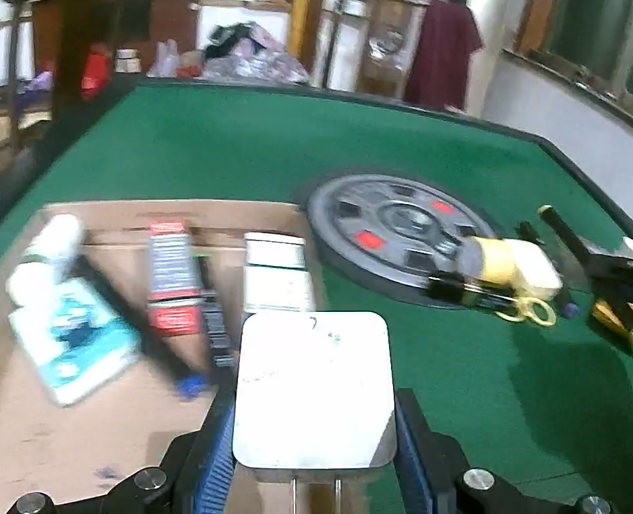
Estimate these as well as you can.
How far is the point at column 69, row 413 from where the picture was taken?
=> 0.177 meters.
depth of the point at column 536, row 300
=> 0.308 meters.
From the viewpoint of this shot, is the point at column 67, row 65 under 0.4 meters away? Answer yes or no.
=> No.
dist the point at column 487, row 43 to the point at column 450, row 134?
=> 1.369 meters.
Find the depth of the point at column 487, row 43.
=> 1.606 meters.
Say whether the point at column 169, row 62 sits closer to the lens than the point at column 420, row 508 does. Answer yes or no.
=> No.
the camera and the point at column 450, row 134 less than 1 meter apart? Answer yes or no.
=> Yes.
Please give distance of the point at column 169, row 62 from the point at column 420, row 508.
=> 1.899 meters.
